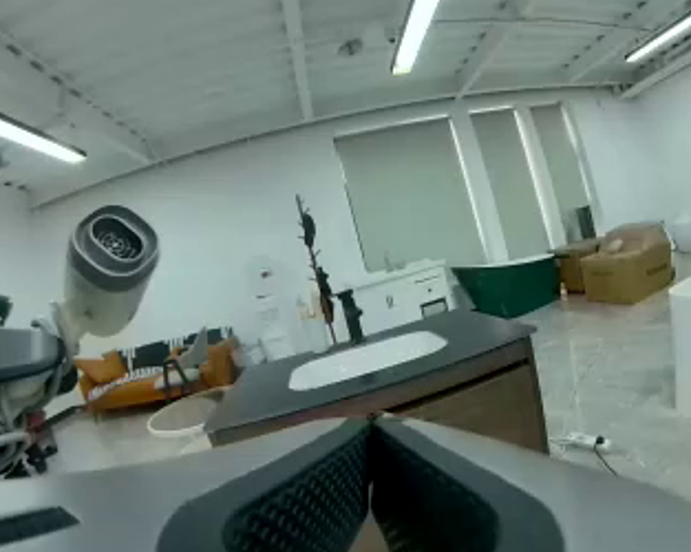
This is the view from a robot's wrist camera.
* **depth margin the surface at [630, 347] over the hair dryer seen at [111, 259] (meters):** 1.55
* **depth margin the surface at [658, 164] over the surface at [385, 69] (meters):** 0.62
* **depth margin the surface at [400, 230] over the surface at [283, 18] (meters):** 1.82
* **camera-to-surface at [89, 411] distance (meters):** 3.11
